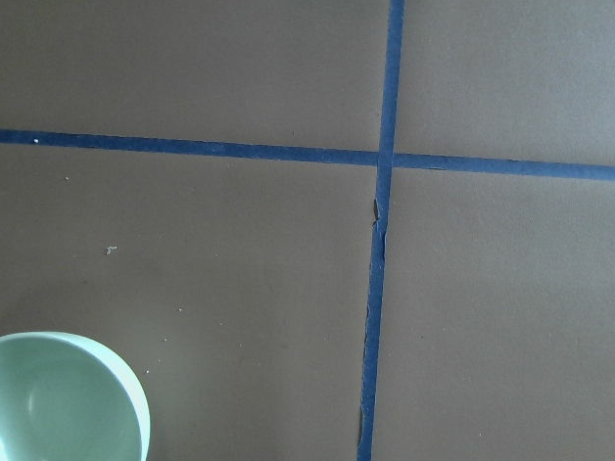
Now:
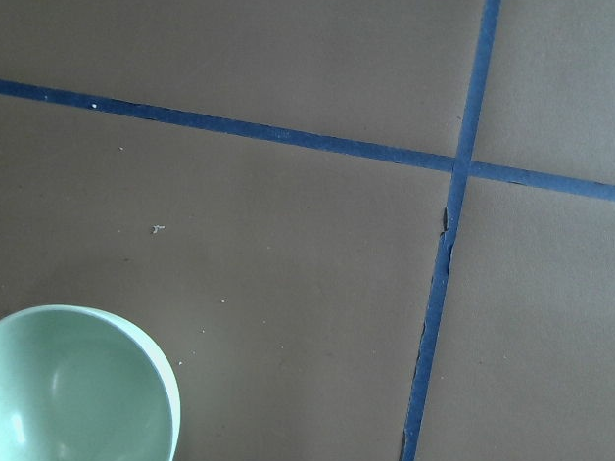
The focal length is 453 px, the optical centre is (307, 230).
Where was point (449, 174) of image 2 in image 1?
[375, 168]
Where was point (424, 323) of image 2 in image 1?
[368, 307]
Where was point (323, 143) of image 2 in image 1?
[256, 152]
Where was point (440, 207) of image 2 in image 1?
[370, 199]
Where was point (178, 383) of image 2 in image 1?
[146, 391]
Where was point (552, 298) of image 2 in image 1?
[481, 270]
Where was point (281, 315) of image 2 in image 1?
[236, 316]
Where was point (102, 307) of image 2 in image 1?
[65, 330]
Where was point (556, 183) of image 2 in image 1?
[473, 165]
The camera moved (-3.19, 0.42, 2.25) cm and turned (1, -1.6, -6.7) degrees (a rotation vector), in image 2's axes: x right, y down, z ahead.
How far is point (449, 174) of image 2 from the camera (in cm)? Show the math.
Match in image 1: (375, 168)
Lens distortion: small
Without the rotation = (375, 168) rotated by (-1, 1.6, 6.7) degrees = (394, 185)
Parallax in x = 394 − 449 = -55 px
Pixels from centre = 394 − 307 = 87 px
Depth = (focal length × move right − pixels from centre × move ahead) ÷ parallax = (453 × (-3.19) − 87 × 2.25) ÷ (-55) = (-1445.07 − 195.75) ÷ (-55) = -1640.82 ÷ (-55) = 29.8 cm
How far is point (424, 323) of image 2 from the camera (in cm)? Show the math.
Match in image 1: (368, 307)
Lens distortion: small
Without the rotation = (368, 307) rotated by (-1, 1.6, 6.7) degrees = (371, 323)
Parallax in x = 371 − 424 = -53 px
Pixels from centre = 371 − 307 = 64 px
Depth = (focal length × move right − pixels from centre × move ahead) ÷ parallax = (453 × (-3.19) − 64 × 2.25) ÷ (-53) = (-1445.07 − 144) ÷ (-53) = -1589.07 ÷ (-53) = 30.0 cm
